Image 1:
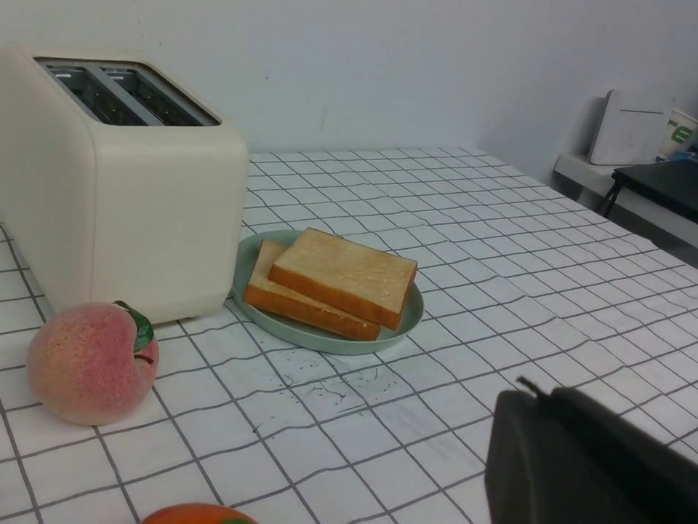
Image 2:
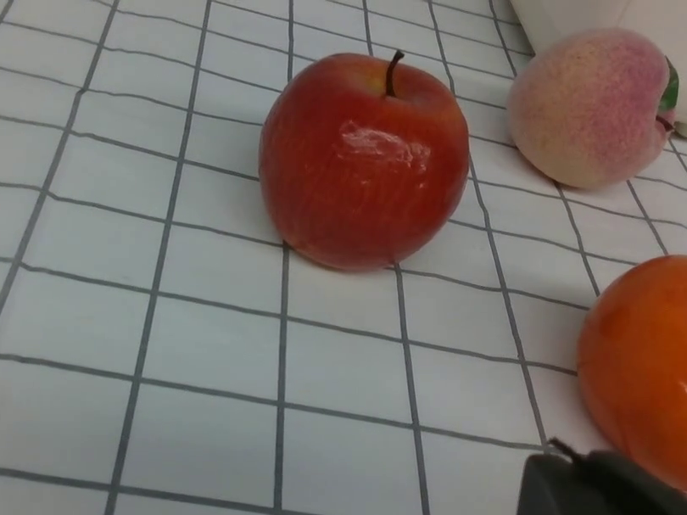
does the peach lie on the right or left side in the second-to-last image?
left
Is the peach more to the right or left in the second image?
right
